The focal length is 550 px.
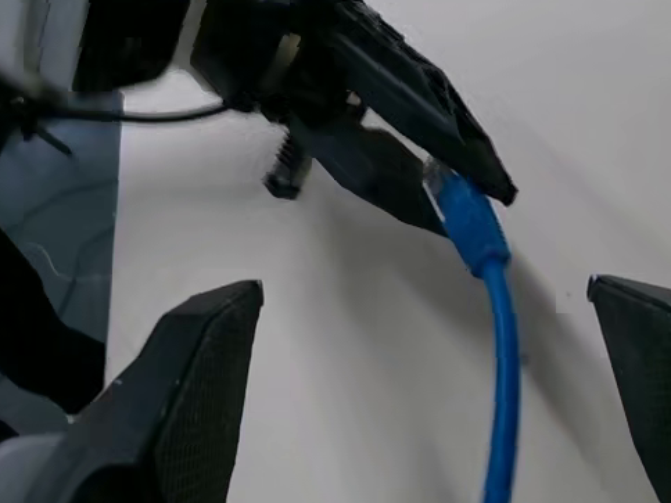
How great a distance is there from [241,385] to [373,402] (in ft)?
0.40

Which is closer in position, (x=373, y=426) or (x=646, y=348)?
(x=646, y=348)

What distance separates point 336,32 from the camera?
157 millimetres

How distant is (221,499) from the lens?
0.08m

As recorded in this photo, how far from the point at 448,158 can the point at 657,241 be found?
124mm

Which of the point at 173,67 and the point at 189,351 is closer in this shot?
the point at 189,351

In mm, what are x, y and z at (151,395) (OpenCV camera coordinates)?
(-21, 16, 64)

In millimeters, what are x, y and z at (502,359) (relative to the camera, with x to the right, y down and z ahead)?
(37, 24, 118)

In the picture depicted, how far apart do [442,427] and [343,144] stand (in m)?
0.10

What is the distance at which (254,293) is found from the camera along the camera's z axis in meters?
0.10

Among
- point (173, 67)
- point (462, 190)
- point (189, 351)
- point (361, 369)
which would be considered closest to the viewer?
point (189, 351)

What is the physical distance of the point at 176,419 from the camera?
63 mm

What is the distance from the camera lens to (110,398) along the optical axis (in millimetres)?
65

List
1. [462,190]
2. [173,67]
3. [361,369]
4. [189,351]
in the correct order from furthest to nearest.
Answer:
[361,369], [173,67], [462,190], [189,351]

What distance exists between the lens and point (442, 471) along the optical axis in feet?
0.58

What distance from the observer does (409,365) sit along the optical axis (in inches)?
8.14

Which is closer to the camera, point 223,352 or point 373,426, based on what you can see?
point 223,352

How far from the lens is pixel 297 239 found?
26.5cm

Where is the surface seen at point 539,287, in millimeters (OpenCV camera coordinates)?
(80, 14, 210)

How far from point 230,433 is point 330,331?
0.15m

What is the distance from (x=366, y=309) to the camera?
0.23 meters

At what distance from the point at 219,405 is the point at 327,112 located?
0.365 ft

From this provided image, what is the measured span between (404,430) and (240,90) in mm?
126
